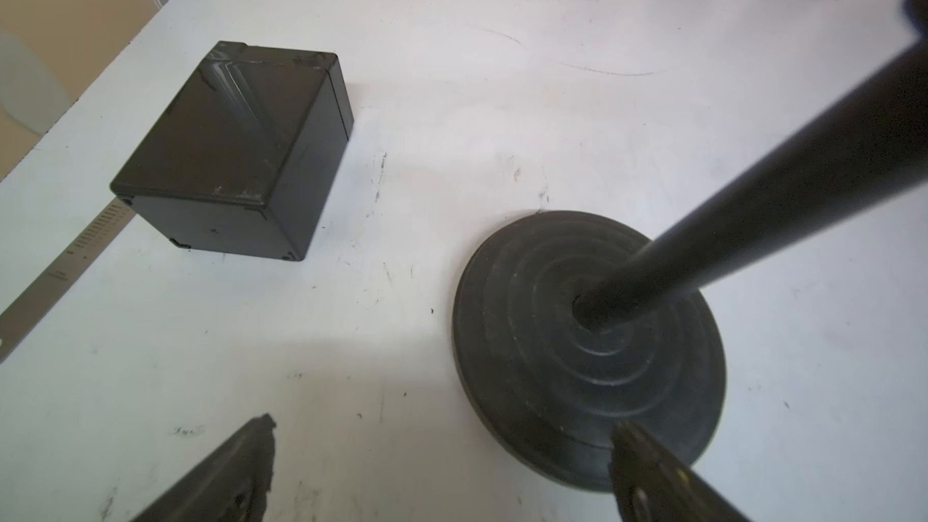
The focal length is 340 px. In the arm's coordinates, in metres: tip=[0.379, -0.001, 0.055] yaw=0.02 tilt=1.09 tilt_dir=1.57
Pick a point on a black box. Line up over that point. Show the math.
Black box: pixel (235, 150)
Where the gripper would land: (441, 456)
Offset right in the picture ≈ -0.094 m
Offset up in the picture ≈ 0.108 m
Picture right, in the arm's axes = (cos(yaw), sin(yaw)) = (cos(0.02), sin(0.02)) = (1.000, 0.020)
Picture up, in the arm's axes = (-sin(yaw), cos(yaw)) = (-0.020, 1.000)
Move = offset right × picture right + offset up × picture up = -0.094 × (1.000, 0.020) + 0.108 × (-0.020, 1.000) = (-0.096, 0.106) m
New position = tip + move = (0.379, -0.001) + (-0.096, 0.106) = (0.283, 0.105) m
Distance to move = √((-0.096)² + 0.106²) = 0.143 m
Already lined up (within 0.02 m)? 0.143 ≥ 0.02, so no
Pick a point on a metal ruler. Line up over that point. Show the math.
Metal ruler: pixel (46, 292)
Where the gripper would land: (441, 456)
Offset right in the picture ≈ -0.193 m
Offset up in the picture ≈ 0.066 m
Picture right, in the arm's axes = (cos(yaw), sin(yaw)) = (cos(0.02), sin(0.02)) = (1.000, 0.020)
Picture up, in the arm's axes = (-sin(yaw), cos(yaw)) = (-0.020, 1.000)
Move = offset right × picture right + offset up × picture up = -0.193 × (1.000, 0.020) + 0.066 × (-0.020, 1.000) = (-0.194, 0.062) m
New position = tip + move = (0.379, -0.001) + (-0.194, 0.062) = (0.185, 0.061) m
Distance to move = √((-0.194)² + 0.062²) = 0.204 m
Already lined up (within 0.02 m)? 0.204 ≥ 0.02, so no
